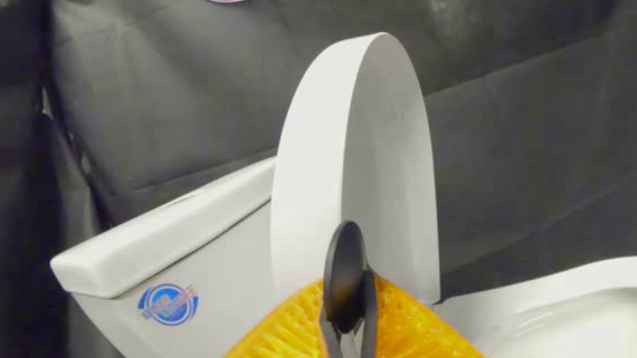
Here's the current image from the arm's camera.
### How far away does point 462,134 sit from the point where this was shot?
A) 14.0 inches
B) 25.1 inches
B

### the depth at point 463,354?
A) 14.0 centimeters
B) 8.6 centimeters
B

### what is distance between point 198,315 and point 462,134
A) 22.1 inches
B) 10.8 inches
A

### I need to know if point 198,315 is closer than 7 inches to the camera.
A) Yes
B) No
B

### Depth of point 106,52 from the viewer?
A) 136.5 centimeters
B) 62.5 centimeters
B

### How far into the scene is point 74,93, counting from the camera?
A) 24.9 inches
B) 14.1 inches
A

